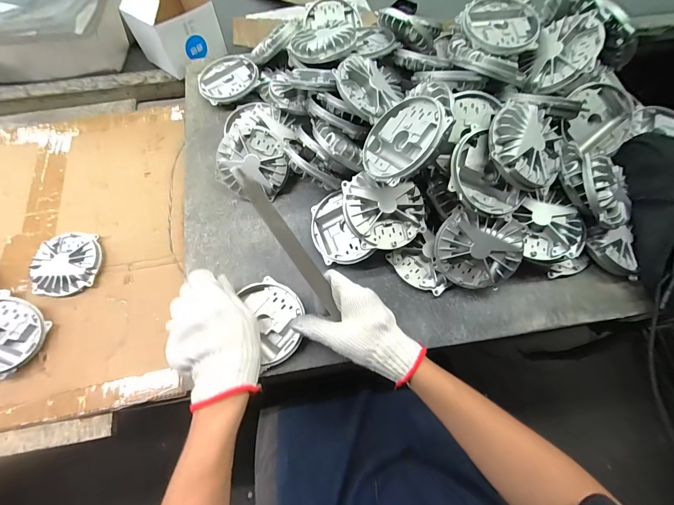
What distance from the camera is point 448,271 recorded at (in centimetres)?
42.6

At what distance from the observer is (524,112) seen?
0.377 metres

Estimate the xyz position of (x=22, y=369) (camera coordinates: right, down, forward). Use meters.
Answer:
(-0.480, 0.179, 0.477)

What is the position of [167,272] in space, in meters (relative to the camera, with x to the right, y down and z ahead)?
(-0.288, 0.034, 0.534)

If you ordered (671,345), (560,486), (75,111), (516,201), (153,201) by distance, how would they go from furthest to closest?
1. (671,345)
2. (75,111)
3. (153,201)
4. (516,201)
5. (560,486)

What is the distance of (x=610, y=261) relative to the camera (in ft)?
1.428

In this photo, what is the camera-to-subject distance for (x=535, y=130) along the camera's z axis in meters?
0.378

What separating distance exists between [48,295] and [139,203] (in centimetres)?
20.5

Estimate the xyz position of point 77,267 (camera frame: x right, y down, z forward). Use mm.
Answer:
(-428, 24, 518)

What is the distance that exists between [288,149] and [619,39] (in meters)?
0.505

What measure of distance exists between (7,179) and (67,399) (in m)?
0.459

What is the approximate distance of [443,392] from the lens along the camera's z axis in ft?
1.155

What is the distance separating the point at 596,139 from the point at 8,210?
1035 mm

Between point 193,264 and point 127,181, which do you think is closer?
point 193,264

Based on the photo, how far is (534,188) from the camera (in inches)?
15.04

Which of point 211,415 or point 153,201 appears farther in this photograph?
point 153,201

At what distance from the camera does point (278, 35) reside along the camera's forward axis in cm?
54.4

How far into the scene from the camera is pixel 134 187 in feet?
1.958

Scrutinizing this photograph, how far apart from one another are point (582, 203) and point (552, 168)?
0.067 m

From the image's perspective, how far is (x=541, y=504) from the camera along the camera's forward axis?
306 mm

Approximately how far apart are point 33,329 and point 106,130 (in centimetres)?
40.9

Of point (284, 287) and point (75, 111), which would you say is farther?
point (75, 111)

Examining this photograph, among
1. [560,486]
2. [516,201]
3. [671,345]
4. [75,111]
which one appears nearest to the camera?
[560,486]
